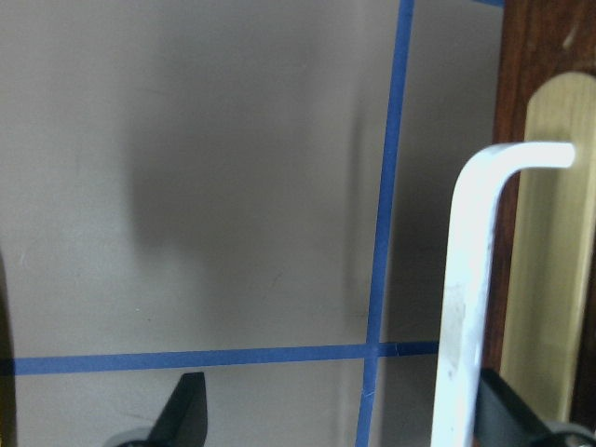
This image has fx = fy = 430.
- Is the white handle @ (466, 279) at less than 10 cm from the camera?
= No
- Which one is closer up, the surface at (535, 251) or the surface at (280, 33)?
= surface at (535, 251)
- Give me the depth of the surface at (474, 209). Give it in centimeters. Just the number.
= 13.2
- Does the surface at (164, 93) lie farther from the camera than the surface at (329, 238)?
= No
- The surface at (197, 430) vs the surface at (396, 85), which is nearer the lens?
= surface at (197, 430)
